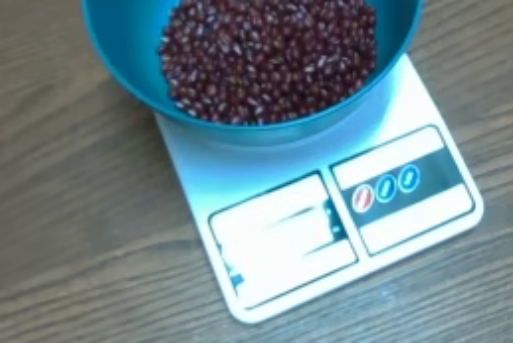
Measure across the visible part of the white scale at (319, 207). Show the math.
Physical span ≈ 15.2 cm
Edges: (196, 224), (445, 125)
Apparent span = √((445 - 196)² + (224 - 125)²) = 268 px
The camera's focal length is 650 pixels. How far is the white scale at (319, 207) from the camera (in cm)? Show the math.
Distance from the camera = focal length · physical span / apparent span = 650 · 15.2 / 268 = 36.9 cm
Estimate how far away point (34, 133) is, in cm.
39.3
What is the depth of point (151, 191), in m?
0.379
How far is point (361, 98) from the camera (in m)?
0.296
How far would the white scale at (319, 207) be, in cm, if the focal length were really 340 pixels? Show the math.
Distance from the camera = focal length · physical span / apparent span = 340 · 15.2 / 268 = 19.3 cm
